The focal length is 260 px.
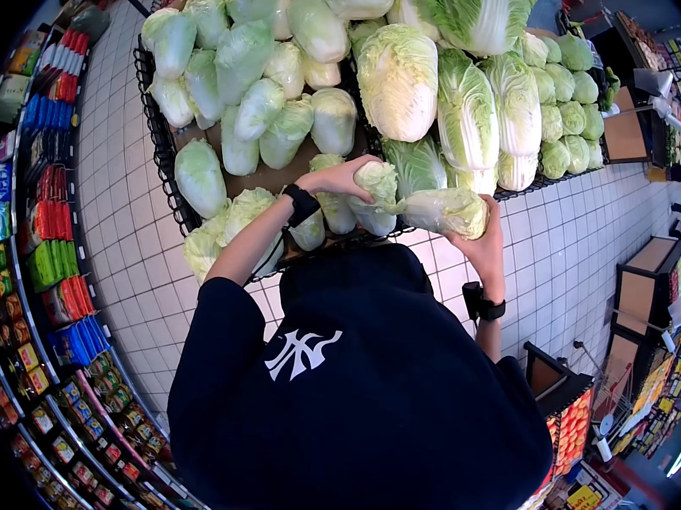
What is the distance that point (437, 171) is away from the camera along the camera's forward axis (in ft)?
1.77

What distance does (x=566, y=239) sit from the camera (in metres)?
1.56

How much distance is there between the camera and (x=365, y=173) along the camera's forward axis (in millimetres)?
482

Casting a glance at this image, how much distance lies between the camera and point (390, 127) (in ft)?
1.52

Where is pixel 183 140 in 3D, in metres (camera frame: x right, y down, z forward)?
(-0.422, -0.300, 0.555)

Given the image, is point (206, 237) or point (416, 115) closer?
point (416, 115)

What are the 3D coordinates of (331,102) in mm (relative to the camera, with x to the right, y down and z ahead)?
(-25, -326, 494)

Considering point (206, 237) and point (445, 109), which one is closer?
point (445, 109)

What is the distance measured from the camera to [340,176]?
1.541ft

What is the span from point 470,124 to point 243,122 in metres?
0.43

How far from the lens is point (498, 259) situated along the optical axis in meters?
0.37

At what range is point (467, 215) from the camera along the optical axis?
14.95 inches

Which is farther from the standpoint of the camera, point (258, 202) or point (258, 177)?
point (258, 177)

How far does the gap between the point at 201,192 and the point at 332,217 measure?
1.065 ft

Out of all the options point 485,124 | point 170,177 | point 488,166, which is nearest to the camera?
point 485,124

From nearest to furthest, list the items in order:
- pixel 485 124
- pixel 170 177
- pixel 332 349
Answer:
1. pixel 332 349
2. pixel 485 124
3. pixel 170 177

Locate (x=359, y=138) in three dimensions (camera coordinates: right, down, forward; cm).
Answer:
(4.6, -29.8, 62.5)

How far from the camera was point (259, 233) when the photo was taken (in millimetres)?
397

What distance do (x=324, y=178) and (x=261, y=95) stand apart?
21.1 cm

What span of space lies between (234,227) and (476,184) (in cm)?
57.8

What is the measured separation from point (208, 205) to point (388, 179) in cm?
40.8

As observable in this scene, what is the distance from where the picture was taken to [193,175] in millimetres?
513

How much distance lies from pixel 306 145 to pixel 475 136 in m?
0.38
